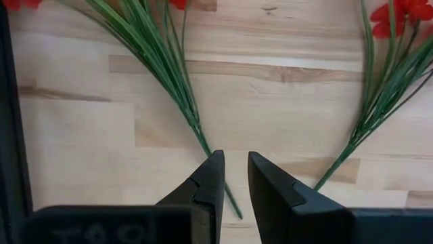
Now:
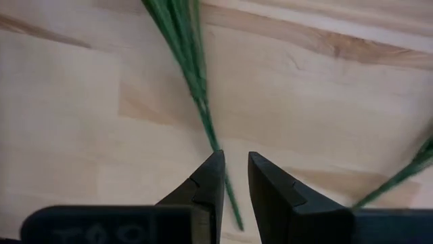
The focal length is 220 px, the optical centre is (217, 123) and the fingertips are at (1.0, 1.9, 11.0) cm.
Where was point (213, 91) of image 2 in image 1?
[203, 119]
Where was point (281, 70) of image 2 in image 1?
[248, 95]
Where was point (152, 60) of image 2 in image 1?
[157, 104]
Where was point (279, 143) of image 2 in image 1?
[257, 146]
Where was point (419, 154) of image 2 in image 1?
[352, 137]
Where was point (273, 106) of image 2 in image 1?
[248, 121]
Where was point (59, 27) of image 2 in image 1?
[85, 90]
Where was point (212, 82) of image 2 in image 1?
[202, 112]
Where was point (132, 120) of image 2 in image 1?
[147, 149]
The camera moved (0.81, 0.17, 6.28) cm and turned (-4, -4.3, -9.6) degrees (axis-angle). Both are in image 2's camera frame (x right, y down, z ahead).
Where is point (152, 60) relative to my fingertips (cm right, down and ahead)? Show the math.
Match in image 1: (157, 104)
Lens distortion: small
Corrected for the turn = (157, 104) rotated by (4, 4.3, 9.6) degrees = (179, 81)
Parallax in x = 179 - 152 = 27 px
Pixels from centre = 179 - 217 = -38 px
Depth = (focal length * move right - pixels from centre * move ahead) / parallax = (220 * 0.81 - (-38) * 6.28) / 27 = (178.2 - (-238.64)) / 27 = 416.84 / 27 = 15.4 cm
Right of the camera = (x - centre x) * depth / focal length = (152 - 217) * 15.4 / 220 = -4.5 cm
Down from the camera = (y - centre y) * depth / focal length = (60 - 123) * 15.4 / 220 = -4.4 cm
From the fingertips = (right, down, depth) - fingertips = (-4.5, -4.4, 15.4) - (1.0, 1.9, 11.0) = (-5.5, -6.3, 4.4) cm
Between the fingers? no
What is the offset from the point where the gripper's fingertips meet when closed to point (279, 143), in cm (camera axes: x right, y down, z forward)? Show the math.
Match in image 1: (257, 146)
Lens distortion: small
Corrected for the turn = (257, 146) rotated by (4, 4.3, 9.6) degrees = (271, 139)
Parallax in x = 271 - 279 = -8 px, too small to triangulate
Depth by eye ~ 17.1 cm
Right of the camera = (x - centre x) * depth / focal length = (279 - 217) * 17.1 / 220 = 4.8 cm
Down from the camera = (y - centre y) * depth / focal length = (143 - 123) * 17.1 / 220 = 1.6 cm
From the fingertips = (right, down, depth) - fingertips = (4.8, 1.6, 17.1) - (1.0, 1.9, 11.0) = (3.8, -0.3, 6.1) cm
Between the fingers? no
